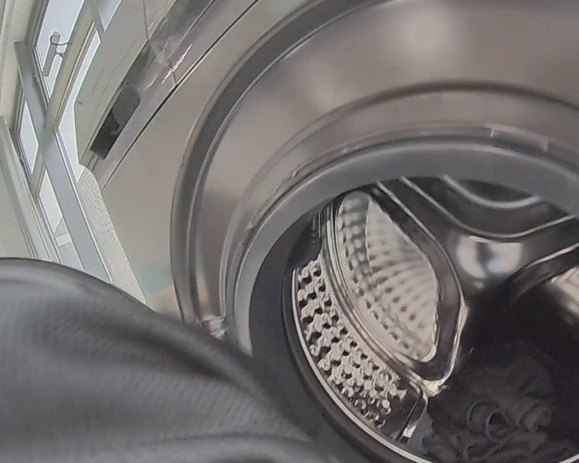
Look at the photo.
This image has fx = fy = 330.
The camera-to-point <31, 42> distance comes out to two hundred three centimetres.
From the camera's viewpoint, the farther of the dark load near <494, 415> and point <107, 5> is point <107, 5>.
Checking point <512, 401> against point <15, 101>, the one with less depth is point <512, 401>.
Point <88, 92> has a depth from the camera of thirty centimetres.
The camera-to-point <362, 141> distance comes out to fifteen centimetres.
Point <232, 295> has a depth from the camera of twenty-five centimetres.
